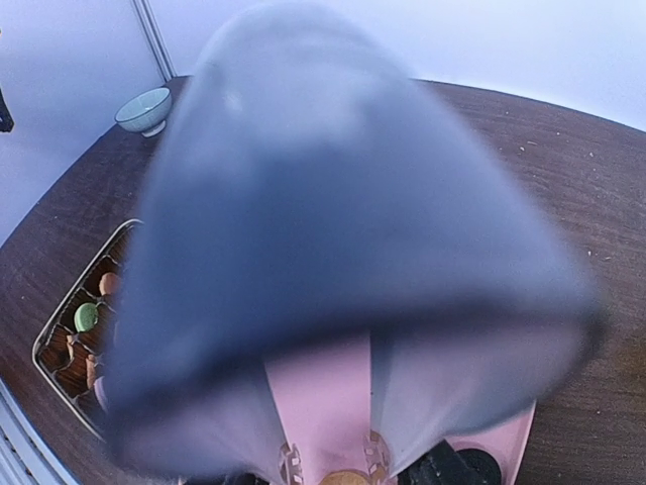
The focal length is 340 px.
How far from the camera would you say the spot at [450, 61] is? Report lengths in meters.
Along the camera's viewing axis, the spot at [450, 61] is 0.507 m out.
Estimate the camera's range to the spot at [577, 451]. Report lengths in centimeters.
The spot at [577, 451] appears at a camera distance of 17.5 cm.
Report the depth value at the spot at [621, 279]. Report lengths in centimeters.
The spot at [621, 279] is at a depth of 25.3 cm.
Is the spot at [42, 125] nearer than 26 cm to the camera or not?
No
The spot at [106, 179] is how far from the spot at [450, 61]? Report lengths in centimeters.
The straight-line distance between the spot at [450, 61] and the spot at [106, 179] is 61.7 cm.
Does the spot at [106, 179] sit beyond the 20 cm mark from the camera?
Yes
